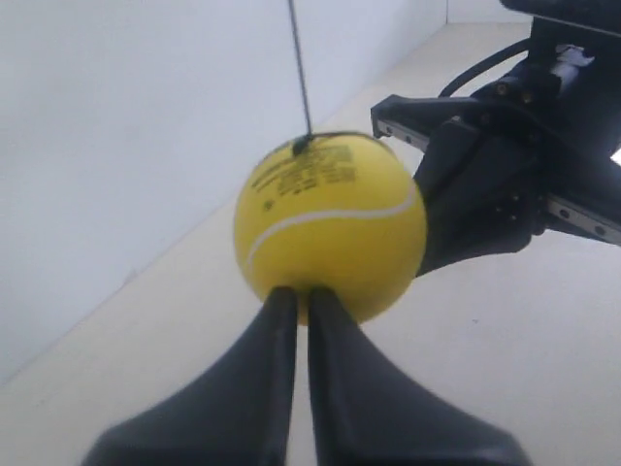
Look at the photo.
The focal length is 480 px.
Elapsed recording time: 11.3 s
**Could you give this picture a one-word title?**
Suspended

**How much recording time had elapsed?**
11.3 seconds

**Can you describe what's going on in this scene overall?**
A yellow ball with a white curved line hangs from a thin string in front of a plain pale background. A black mechanical device reaches in from the right behind it, and two dark gripper fingers point up from the bottom edge.

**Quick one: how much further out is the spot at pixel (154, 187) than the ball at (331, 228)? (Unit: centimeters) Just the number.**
38.0

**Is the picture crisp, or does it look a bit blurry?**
Rather soft and blurry

